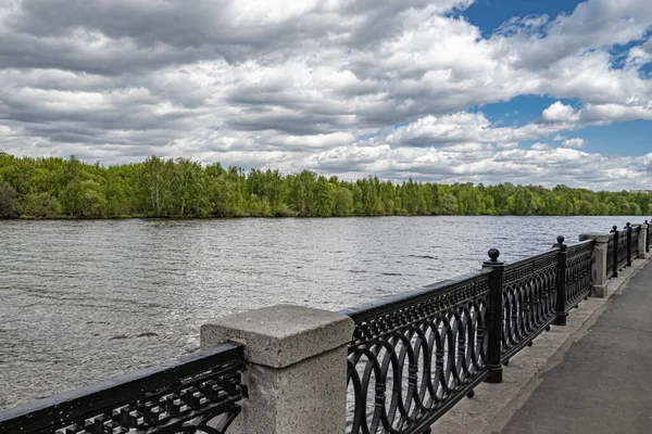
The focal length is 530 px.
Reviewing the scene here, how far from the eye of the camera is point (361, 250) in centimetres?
4766

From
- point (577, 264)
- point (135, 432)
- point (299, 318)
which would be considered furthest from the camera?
point (577, 264)

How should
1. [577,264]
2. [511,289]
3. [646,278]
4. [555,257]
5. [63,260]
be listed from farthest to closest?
[63,260] → [646,278] → [577,264] → [555,257] → [511,289]

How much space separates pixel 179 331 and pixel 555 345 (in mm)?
12638

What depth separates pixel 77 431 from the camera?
5.93 ft

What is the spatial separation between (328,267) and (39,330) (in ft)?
64.2

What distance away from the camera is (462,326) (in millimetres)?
4891

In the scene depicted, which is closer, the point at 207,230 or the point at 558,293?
the point at 558,293

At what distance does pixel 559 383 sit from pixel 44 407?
5281mm

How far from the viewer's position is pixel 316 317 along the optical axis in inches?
107

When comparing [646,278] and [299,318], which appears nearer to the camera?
[299,318]

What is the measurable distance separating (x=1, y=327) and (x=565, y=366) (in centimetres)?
1721

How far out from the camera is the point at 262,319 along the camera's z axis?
8.63ft

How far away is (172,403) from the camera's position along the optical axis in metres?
2.16

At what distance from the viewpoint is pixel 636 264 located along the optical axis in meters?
16.5

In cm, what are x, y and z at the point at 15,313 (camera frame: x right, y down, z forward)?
(-1115, 346, 1911)

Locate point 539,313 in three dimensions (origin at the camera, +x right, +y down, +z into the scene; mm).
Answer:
(2974, 1339, 7402)

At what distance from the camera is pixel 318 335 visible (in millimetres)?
2549

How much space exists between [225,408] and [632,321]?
8224mm

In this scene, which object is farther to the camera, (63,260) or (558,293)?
(63,260)

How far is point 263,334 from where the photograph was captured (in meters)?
2.37

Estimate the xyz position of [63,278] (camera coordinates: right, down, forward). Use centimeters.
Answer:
(-1342, 314, 2719)

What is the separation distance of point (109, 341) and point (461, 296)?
13491 mm
